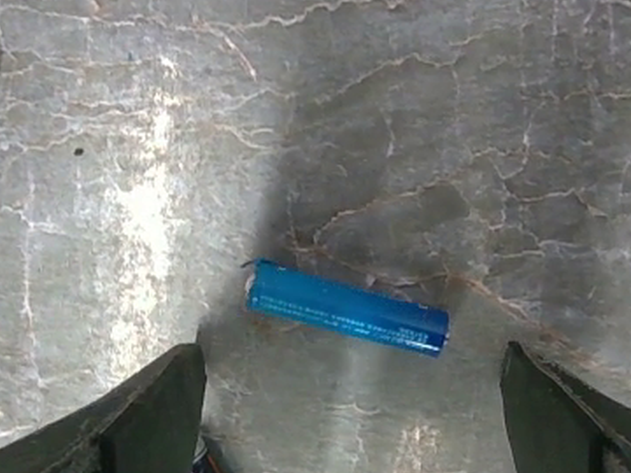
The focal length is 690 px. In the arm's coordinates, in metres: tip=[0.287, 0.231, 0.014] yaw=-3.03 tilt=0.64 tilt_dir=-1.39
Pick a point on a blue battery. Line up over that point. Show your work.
Blue battery: pixel (279, 291)
Spot straight below the gripper: (350, 352)
Error right in the image ≈ -0.014 m
Error up in the image ≈ 0.016 m
Image right, in the arm's axes = (cos(yaw), sin(yaw)) = (cos(-3.03), sin(-3.03)) = (-0.994, -0.111)
Image up, in the arm's axes = (-sin(yaw), cos(yaw)) = (0.111, -0.994)
Move = error right · image right + error up · image up = -0.014 · (-0.994, -0.111) + 0.016 · (0.111, -0.994) = (0.016, -0.014) m
Goal = tip + move = (0.287, 0.231) + (0.016, -0.014) = (0.303, 0.217) m
Length of the move = √(0.016² + (-0.014)²) = 0.021 m
Lined up to begin with (within 0.02 m)? 0.021 ≥ 0.02, so no
